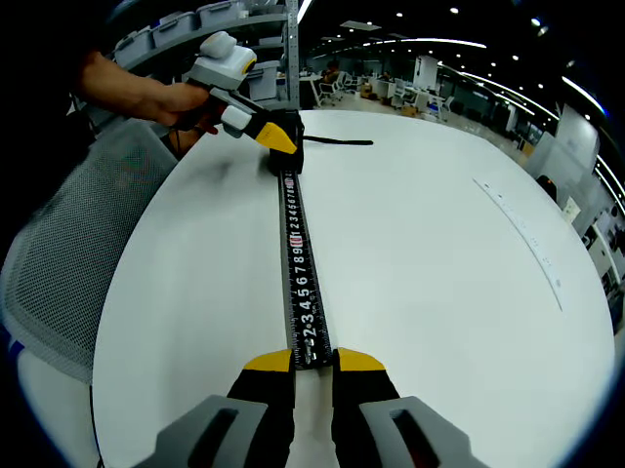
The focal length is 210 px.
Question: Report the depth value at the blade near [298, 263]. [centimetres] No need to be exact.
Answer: 16

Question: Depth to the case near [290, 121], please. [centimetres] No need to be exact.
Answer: 23

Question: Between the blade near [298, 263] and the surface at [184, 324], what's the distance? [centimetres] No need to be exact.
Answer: 11

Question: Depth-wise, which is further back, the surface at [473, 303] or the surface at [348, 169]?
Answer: surface at [348, 169]

